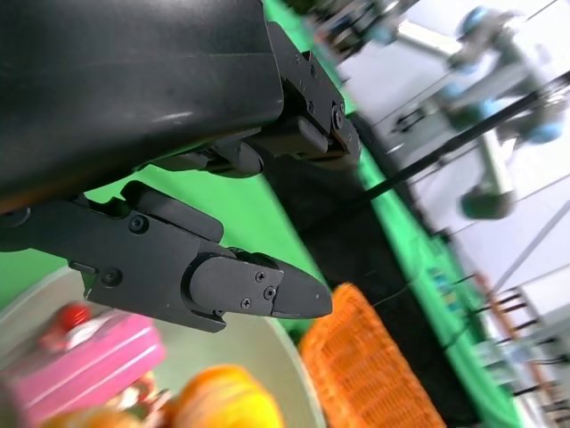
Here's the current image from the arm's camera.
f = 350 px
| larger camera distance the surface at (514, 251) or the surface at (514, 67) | the surface at (514, 251) |
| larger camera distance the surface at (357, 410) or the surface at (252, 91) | the surface at (357, 410) |
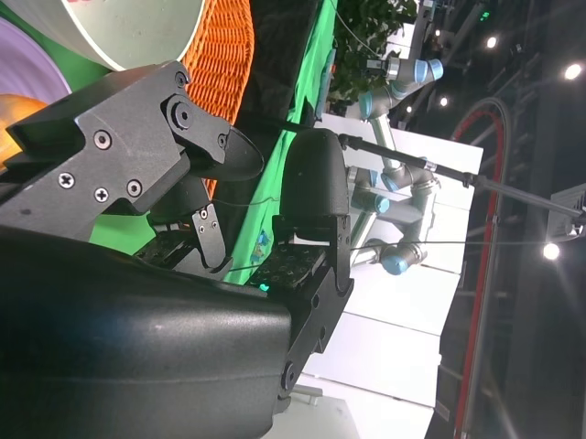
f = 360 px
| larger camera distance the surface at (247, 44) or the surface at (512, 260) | the surface at (512, 260) |
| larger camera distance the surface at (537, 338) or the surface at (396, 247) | the surface at (537, 338) |
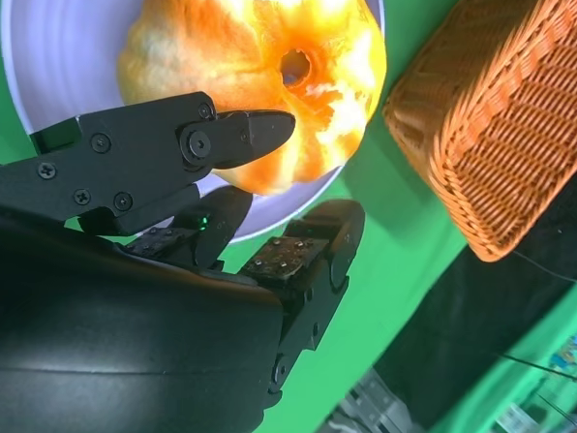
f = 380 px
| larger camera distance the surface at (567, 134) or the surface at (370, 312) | the surface at (370, 312) |
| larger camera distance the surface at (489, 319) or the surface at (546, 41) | the surface at (489, 319) |
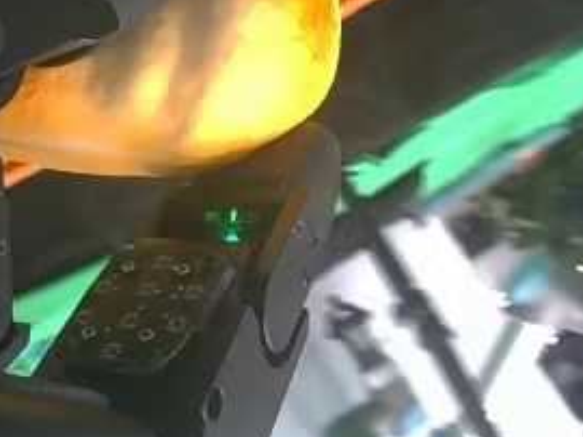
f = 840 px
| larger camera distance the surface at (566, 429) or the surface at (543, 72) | the surface at (566, 429) |
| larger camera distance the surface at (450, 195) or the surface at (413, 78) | the surface at (450, 195) |
